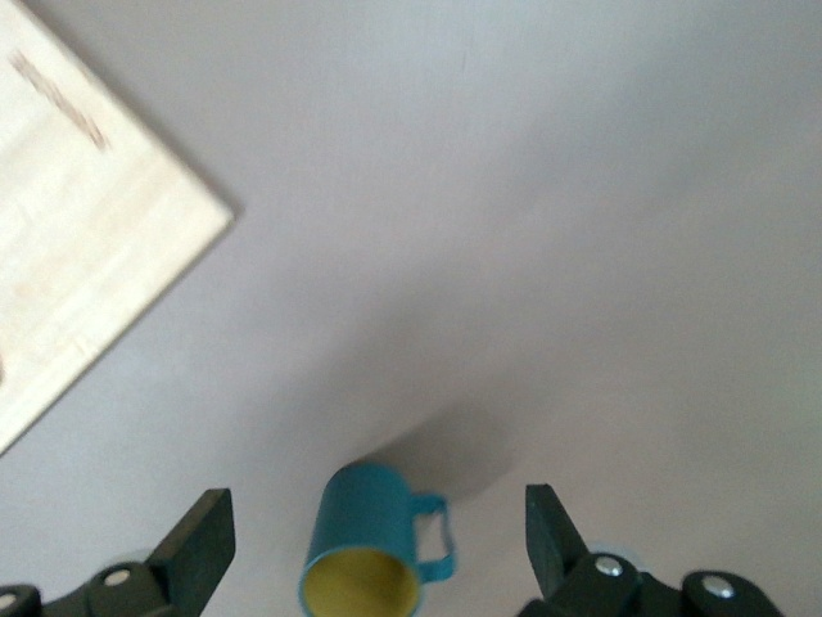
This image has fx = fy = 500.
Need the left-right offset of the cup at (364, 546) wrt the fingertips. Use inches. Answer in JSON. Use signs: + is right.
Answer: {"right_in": -0.7}
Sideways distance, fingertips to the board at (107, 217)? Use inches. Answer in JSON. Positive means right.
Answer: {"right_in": -7.2}
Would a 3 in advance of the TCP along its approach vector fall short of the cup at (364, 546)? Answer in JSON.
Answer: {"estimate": true}
